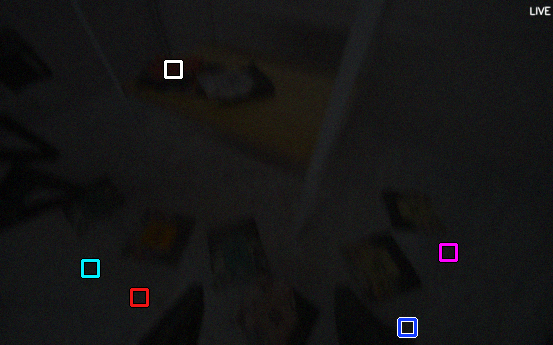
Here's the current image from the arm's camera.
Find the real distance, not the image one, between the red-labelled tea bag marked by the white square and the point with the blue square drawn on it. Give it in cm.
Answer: 44.9 centimetres.
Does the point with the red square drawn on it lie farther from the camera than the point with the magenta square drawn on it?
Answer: No.
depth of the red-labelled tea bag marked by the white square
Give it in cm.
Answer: 28.0 centimetres.
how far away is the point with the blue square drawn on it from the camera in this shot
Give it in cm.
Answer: 24.1 centimetres.
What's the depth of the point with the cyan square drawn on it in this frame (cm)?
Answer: 28.0 centimetres.
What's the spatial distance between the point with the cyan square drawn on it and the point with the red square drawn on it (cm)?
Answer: 9.3 centimetres.
